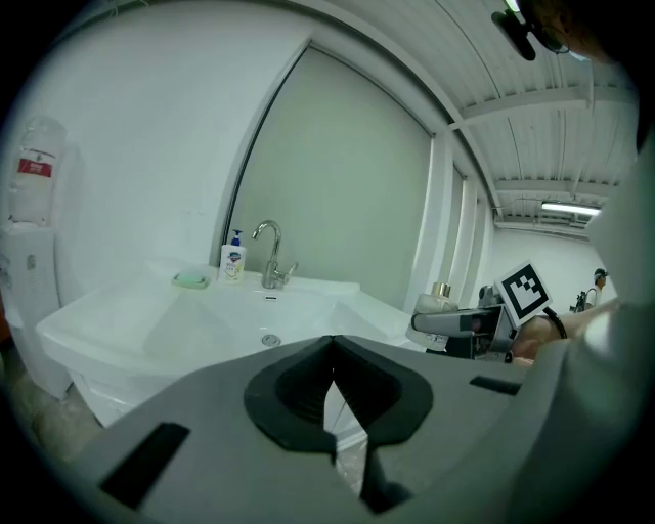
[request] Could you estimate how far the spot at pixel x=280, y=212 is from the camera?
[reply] Roughly 79.8 cm.
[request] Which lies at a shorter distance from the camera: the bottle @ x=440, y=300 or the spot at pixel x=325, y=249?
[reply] The bottle @ x=440, y=300, it seems.
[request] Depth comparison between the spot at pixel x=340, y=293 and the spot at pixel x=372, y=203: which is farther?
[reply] The spot at pixel x=372, y=203 is farther.
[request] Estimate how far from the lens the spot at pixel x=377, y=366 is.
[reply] Roughly 6.4 cm from the viewpoint.
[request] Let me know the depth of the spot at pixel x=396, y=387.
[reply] Maybe 5.1 cm.
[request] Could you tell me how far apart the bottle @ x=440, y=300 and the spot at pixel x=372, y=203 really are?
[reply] That's roughly 104.1 cm.
